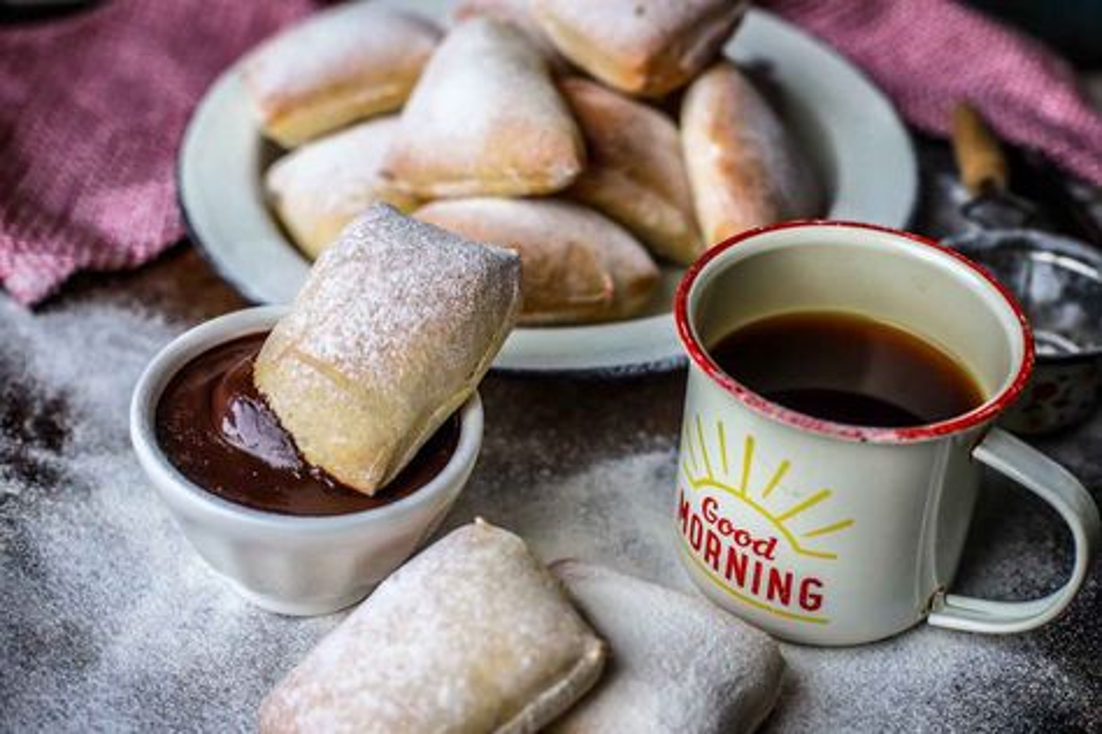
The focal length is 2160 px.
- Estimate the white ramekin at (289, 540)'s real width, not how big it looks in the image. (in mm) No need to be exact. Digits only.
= 78
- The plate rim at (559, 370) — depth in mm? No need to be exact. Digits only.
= 619
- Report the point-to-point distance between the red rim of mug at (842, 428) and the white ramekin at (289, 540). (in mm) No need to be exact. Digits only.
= 139
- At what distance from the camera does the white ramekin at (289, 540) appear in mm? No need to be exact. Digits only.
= 534
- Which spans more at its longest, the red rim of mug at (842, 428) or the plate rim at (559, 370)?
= plate rim
